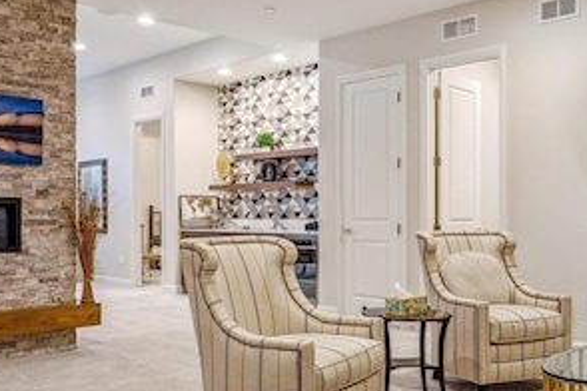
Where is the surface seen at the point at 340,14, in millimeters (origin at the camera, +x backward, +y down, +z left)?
(-6220, -1571, -424)

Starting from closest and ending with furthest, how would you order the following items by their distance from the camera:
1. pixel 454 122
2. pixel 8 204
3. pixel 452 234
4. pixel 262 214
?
pixel 452 234 → pixel 8 204 → pixel 454 122 → pixel 262 214

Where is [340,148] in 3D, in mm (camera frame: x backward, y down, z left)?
(-6847, -449, -468)

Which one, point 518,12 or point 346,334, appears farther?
point 518,12

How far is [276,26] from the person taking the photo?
21.8 ft

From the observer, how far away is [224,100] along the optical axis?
955 cm

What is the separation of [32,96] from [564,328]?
4030 mm

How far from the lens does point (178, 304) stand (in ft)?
26.1

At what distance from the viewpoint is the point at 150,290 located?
9.33m

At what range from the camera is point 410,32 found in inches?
245

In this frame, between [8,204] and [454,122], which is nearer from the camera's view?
[8,204]

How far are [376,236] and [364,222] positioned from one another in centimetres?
20

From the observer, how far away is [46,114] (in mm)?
5462

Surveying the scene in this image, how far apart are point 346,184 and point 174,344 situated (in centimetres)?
228

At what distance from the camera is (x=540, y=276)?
17.0 ft

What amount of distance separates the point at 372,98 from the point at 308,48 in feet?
4.13

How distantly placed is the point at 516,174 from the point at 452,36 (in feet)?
4.38

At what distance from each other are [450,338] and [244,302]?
1.31 m

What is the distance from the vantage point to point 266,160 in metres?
8.62

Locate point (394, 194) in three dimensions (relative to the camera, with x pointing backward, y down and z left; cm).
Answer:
(-635, -1, -92)

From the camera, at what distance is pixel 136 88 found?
982cm

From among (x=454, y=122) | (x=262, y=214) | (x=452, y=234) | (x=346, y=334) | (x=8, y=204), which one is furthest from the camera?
(x=262, y=214)
